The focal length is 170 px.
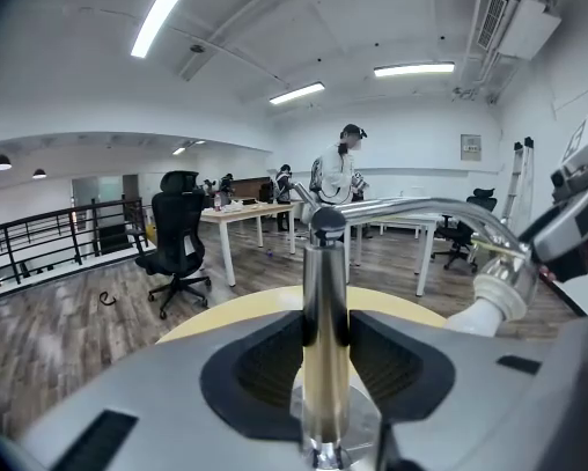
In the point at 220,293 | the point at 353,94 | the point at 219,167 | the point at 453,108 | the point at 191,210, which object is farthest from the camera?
the point at 219,167

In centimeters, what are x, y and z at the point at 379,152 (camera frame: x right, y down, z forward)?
(183.8, -185.4, 331.1)

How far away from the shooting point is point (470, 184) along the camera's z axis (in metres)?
2.330

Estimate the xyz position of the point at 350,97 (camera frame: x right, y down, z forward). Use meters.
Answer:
(1.167, -3.136, 3.153)

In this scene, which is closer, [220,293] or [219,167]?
[220,293]

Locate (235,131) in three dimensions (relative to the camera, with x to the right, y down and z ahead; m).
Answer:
(-1.497, -2.490, 3.846)

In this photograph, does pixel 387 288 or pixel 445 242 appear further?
pixel 445 242

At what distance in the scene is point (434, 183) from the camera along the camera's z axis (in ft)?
9.192

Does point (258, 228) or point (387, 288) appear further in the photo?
point (258, 228)

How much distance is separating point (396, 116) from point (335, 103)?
4.872 feet

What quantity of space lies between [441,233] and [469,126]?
100.95 inches

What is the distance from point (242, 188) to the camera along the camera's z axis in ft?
19.875

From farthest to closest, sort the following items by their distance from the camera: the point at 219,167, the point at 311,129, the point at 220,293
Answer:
the point at 219,167 → the point at 311,129 → the point at 220,293

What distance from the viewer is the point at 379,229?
3.764 m

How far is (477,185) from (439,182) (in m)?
0.821

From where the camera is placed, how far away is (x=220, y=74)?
2.698 m

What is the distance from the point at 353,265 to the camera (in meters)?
2.173

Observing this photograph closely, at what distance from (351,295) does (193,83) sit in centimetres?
464.2

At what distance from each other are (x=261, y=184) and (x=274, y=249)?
3.345 metres

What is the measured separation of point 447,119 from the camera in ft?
7.357

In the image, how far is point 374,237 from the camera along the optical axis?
3229 mm

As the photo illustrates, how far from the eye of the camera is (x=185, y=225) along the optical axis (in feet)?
4.450

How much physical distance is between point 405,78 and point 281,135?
3517mm
